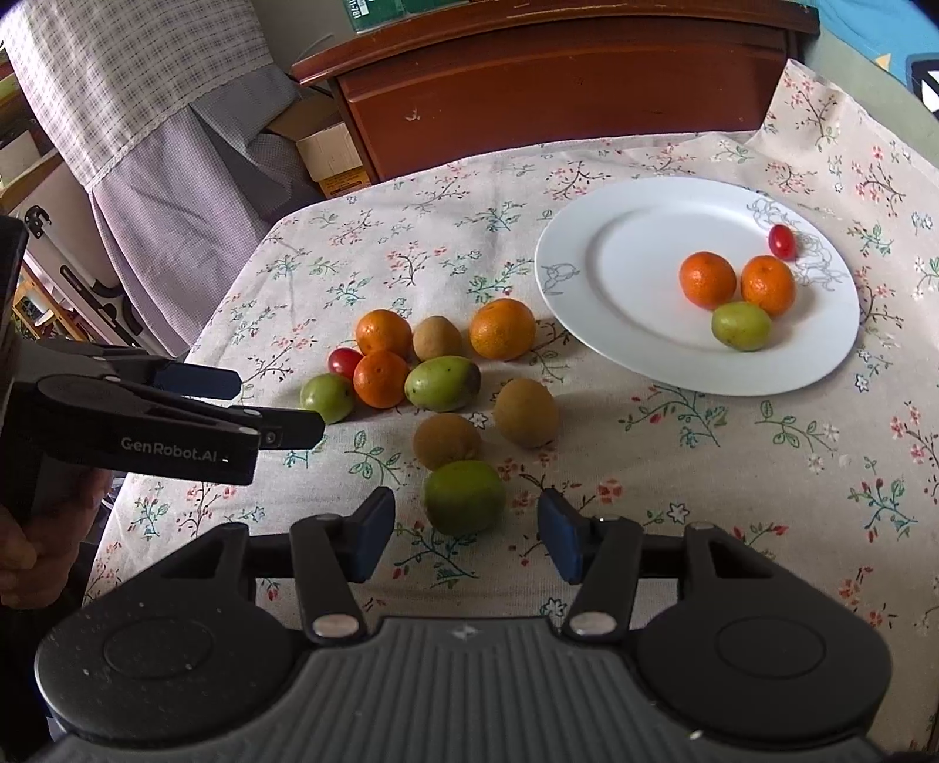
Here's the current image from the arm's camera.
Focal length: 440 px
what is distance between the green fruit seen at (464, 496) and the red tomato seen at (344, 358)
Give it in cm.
Around 13.1 centimeters, point to point.
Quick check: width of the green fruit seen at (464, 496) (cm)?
2.8 centimeters wide.
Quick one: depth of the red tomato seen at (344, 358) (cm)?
Depth: 24.2 centimeters.
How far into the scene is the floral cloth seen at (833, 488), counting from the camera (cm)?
That's 13.5 centimeters.
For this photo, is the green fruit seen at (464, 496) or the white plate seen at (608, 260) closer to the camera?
The green fruit is closest.
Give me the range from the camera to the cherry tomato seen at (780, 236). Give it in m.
Looks like 0.207 meters.
